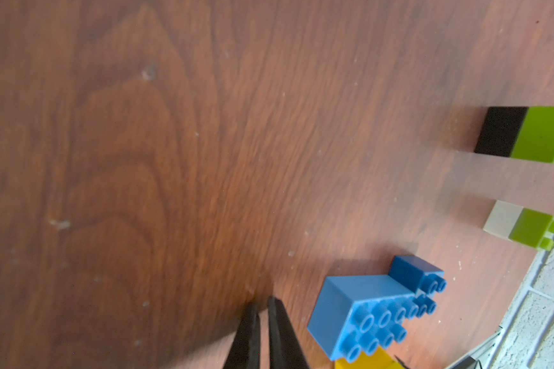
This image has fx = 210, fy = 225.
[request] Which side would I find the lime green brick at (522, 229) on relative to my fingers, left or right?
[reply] Right
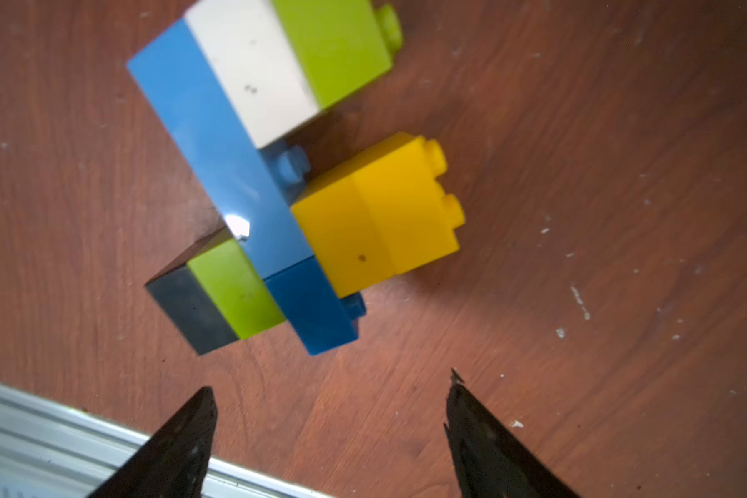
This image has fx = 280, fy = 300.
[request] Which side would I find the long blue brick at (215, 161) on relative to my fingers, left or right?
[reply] Left
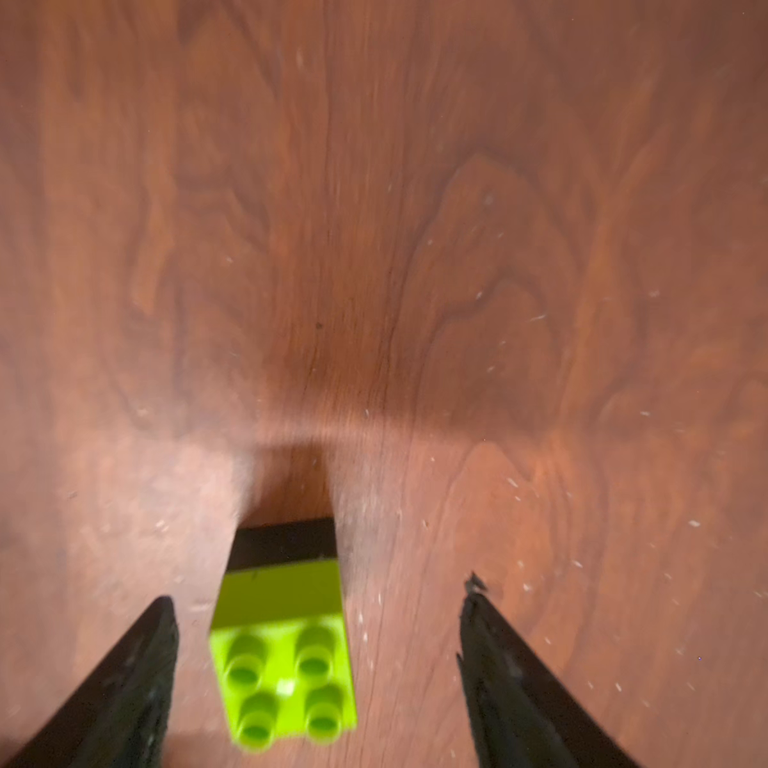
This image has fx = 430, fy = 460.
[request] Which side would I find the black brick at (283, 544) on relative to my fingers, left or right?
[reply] Left
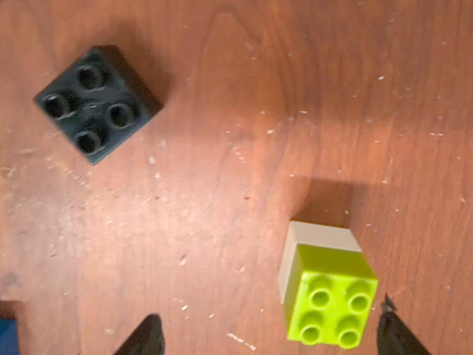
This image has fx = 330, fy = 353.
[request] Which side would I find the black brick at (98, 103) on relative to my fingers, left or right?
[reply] Left
